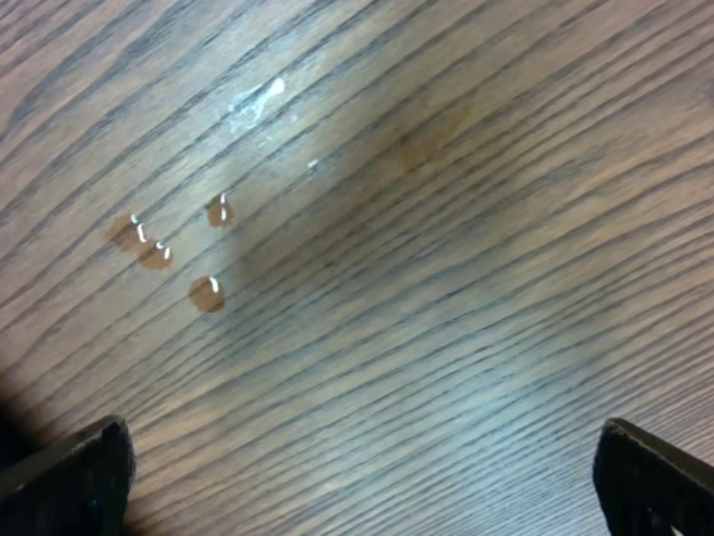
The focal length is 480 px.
How far are the surface at (601,143) and the surface at (61,259) from each other?
(a) 0.088 metres
(b) 0.419 metres
(c) 0.192 metres
Answer: (c) 0.192 metres
What's the range from the camera to the surface at (146,60)?
(a) 0.152 metres
(b) 0.080 metres
Answer: (a) 0.152 metres
Distance of the surface at (601,143) from the lens?
(a) 0.095 metres
(b) 0.033 metres
(c) 0.162 metres
(d) 0.056 metres
Answer: (c) 0.162 metres
Along the viewing direction, how far away is the surface at (281,49)?
(a) 0.077 metres
(b) 0.152 metres
Answer: (b) 0.152 metres
Where along the depth axis is the surface at (702,57), counting from the camera?
(a) 0.154 metres
(b) 0.076 metres
(c) 0.038 metres
Answer: (a) 0.154 metres
Check if the surface at (371,115) is closer to camera than the surface at (629,317).
(a) Yes
(b) No
Answer: (a) Yes
Tell me the distance between the camera and the surface at (61,259).
(a) 0.295 metres
(b) 0.505 metres
(c) 0.172 metres
Answer: (c) 0.172 metres
